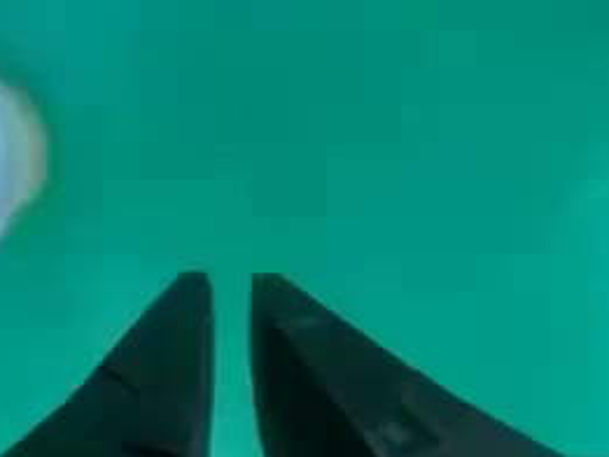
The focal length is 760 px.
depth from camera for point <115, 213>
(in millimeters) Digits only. 252
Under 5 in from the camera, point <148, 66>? No.
